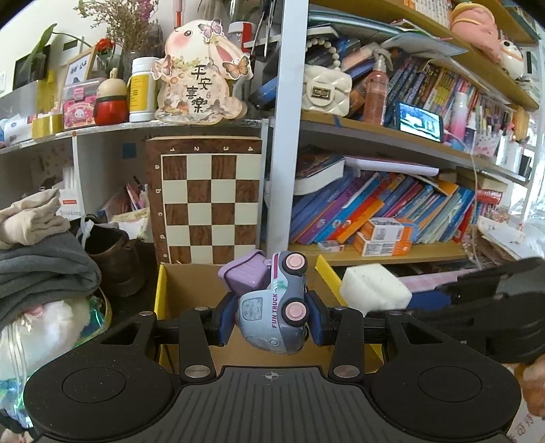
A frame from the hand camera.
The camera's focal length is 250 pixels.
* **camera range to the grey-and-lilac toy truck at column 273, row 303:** 0.13 metres.
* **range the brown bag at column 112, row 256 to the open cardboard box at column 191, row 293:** 0.13 metres.
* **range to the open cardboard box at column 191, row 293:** 0.35 metres.
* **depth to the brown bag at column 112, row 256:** 0.31 metres.
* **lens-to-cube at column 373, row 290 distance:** 0.19 metres.
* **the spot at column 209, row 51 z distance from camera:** 0.30 metres.
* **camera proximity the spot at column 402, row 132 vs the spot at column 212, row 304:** The spot at column 212, row 304.
